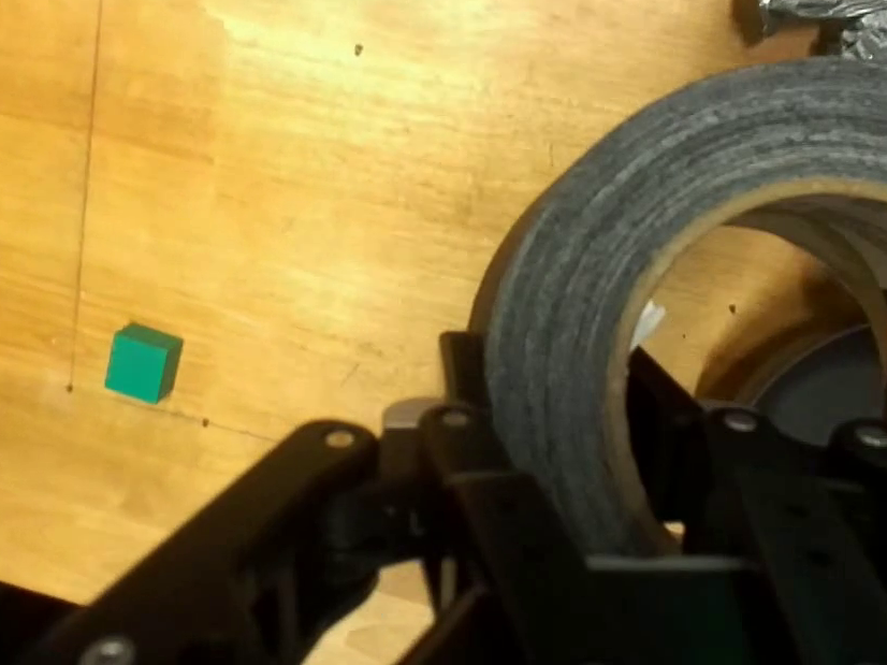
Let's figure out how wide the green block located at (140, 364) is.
1.4 inches
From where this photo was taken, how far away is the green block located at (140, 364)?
17.2 inches
